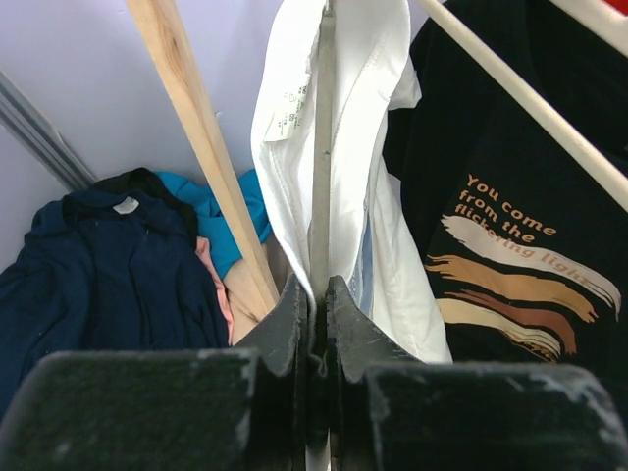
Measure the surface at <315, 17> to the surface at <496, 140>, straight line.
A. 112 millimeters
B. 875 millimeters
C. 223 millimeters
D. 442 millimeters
C
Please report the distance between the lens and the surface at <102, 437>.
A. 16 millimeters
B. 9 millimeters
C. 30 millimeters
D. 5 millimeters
C
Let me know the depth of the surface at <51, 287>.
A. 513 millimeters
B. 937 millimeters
A
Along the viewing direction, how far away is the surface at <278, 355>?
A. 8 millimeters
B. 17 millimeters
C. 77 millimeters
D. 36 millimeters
C
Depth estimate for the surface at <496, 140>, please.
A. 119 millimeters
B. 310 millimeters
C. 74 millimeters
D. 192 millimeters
B
